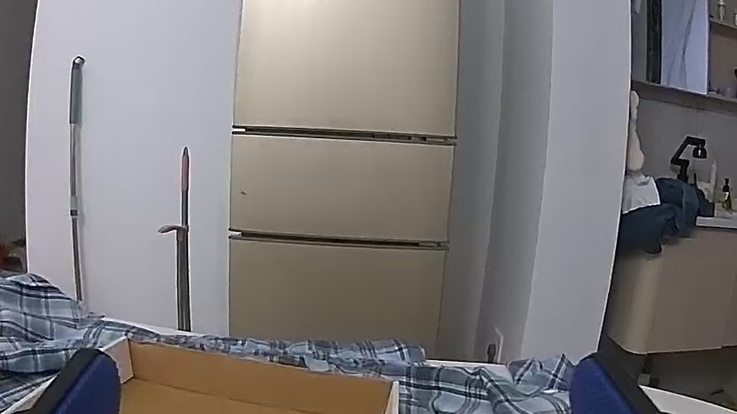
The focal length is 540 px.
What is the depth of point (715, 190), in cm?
168.6
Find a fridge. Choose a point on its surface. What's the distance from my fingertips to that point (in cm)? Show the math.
Where the fingertips would meet: at (345, 346), depth ≈ 12.9 cm
Fridge: at (350, 1), depth ≈ 118.1 cm
Ahead = object depth - fingertip depth = 118.1 - 12.9 = 105.2 cm
Right of the fingertips ≈ 1.9 cm
Down from the fingertips ≈ -49.4 cm
Total distance = sqrt(ahead^2 + right^2 + down^2) = sqrt(105.2^2 + 1.9^2 + (-49.4)^2) = 116.2 cm
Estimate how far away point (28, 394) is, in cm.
37.2
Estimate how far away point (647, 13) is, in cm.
168.6
